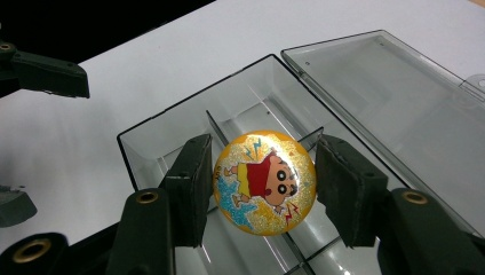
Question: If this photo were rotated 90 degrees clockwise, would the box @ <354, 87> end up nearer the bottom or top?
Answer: bottom

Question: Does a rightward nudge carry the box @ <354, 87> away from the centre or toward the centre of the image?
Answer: away from the centre

